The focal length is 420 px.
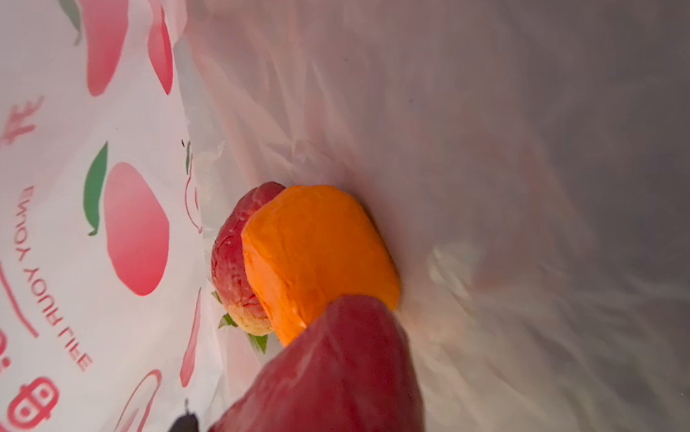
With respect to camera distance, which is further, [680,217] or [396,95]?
[396,95]

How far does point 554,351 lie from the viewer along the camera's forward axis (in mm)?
95

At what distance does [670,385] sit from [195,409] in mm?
278

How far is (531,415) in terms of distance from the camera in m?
0.108

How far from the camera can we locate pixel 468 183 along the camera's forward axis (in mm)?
100

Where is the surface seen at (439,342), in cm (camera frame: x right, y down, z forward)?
(2.7, 3.4, 13.1)

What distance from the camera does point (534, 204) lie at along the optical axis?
87 mm

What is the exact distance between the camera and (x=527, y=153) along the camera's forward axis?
0.275 ft

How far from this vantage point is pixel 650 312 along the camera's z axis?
0.076 metres

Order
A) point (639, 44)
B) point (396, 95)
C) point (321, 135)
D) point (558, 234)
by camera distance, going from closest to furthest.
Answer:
point (639, 44), point (558, 234), point (396, 95), point (321, 135)

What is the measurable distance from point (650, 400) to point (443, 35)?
0.235 feet

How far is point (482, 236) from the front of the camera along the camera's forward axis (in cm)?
10.2

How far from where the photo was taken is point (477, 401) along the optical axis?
125mm

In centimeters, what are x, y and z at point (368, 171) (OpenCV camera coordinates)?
(0.6, -1.3, 12.8)

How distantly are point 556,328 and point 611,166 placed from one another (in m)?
0.035

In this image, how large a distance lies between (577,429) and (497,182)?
5.1 cm

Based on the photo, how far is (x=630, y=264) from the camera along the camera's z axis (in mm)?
76

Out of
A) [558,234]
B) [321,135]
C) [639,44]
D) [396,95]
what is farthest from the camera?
[321,135]

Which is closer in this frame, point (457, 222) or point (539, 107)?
point (539, 107)

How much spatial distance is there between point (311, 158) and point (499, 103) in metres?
0.075

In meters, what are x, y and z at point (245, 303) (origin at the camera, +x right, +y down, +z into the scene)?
(-0.041, 0.033, 0.170)

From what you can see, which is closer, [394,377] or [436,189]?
[394,377]

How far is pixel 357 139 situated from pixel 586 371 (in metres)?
0.074
